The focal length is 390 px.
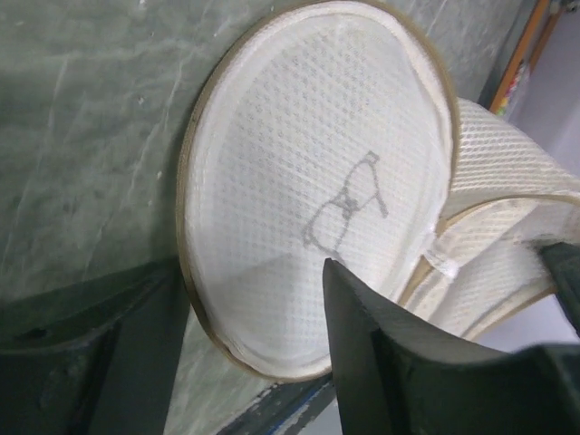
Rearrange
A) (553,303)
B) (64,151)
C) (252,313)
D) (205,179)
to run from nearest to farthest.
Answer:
(64,151), (205,179), (252,313), (553,303)

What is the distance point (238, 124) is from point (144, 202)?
4.0 centimetres

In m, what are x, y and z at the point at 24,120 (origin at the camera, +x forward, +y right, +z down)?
(0.084, -0.059, -0.022)

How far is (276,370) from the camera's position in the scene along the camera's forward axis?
16.1cm

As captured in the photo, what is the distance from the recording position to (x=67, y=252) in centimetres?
10.6

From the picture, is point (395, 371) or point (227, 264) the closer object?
point (395, 371)

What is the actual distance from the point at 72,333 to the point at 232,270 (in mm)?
70

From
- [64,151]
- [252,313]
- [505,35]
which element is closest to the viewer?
[64,151]

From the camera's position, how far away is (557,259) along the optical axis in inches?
9.96

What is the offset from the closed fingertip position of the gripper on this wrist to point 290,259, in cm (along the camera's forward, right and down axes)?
(1.5, 1.3, -0.1)

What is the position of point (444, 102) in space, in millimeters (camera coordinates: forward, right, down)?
(195, 75, -56)

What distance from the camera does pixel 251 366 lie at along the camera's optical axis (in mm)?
148

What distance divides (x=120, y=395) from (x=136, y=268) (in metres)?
0.058

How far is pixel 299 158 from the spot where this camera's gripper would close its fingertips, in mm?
45

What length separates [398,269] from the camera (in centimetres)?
22.0

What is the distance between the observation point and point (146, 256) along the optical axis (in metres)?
0.132

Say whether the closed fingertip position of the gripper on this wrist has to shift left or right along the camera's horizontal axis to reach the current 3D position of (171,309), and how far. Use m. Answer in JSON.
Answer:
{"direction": "left", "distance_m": 0.023}

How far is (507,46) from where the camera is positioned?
1.632 feet

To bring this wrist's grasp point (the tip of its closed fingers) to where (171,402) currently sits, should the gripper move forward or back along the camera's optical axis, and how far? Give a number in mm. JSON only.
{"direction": "forward", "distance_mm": 36}

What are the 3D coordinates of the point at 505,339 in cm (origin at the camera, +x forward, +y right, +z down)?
(70.0, 37.8, 21.5)

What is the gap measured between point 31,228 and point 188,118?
5.6 centimetres

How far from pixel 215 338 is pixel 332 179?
0.266 ft

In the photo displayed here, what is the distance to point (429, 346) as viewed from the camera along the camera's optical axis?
70mm

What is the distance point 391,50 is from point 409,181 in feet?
0.224

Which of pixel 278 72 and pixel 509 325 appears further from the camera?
pixel 509 325

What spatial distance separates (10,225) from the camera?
90mm

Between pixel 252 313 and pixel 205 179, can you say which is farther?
pixel 252 313
